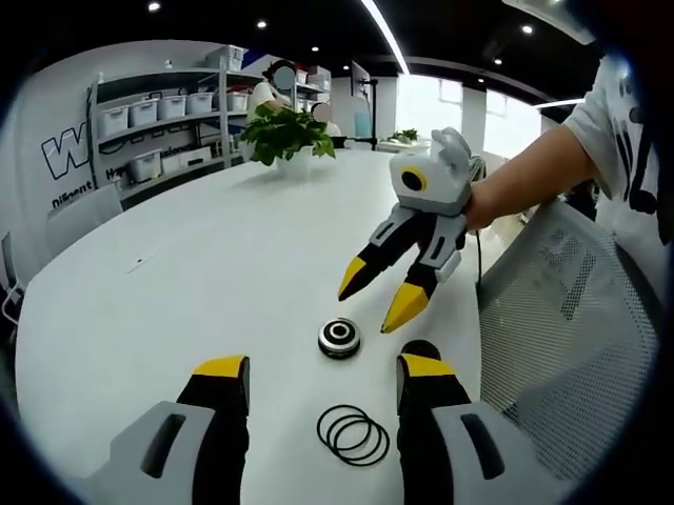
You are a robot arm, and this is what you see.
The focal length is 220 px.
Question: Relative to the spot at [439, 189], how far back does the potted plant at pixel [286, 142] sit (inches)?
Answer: Looks like 21.0 in.

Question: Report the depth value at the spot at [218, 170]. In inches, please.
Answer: Approximately 99.7 in.

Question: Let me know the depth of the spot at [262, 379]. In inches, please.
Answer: The camera is 7.2 in from the spot at [262, 379].

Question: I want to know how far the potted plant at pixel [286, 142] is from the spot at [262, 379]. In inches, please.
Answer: 29.6 in or so.

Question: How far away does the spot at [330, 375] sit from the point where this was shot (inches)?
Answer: It's 7.5 in away.

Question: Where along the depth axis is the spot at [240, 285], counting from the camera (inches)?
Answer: Close to 11.6 in.

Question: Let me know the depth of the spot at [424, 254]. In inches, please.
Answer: Maybe 7.6 in.

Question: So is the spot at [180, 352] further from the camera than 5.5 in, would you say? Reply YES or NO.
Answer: YES

